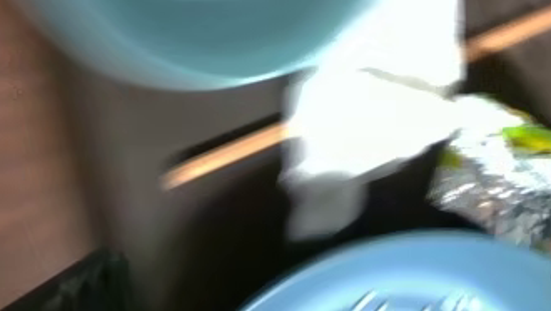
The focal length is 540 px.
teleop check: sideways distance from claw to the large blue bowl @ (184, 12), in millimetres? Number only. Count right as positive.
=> -61
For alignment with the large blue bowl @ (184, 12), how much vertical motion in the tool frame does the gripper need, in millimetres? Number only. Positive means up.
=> 5
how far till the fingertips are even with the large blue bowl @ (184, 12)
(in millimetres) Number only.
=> 127
